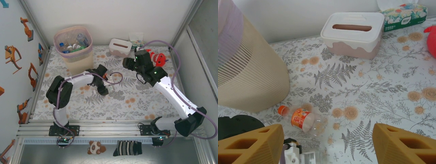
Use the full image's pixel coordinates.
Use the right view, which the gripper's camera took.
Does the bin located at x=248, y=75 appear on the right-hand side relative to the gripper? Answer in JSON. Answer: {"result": false}
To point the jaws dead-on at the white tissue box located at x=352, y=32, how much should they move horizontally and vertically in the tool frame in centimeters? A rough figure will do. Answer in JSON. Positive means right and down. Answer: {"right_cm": 8, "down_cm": -2}
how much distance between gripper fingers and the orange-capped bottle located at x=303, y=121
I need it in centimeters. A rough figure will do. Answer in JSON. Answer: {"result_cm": 29}
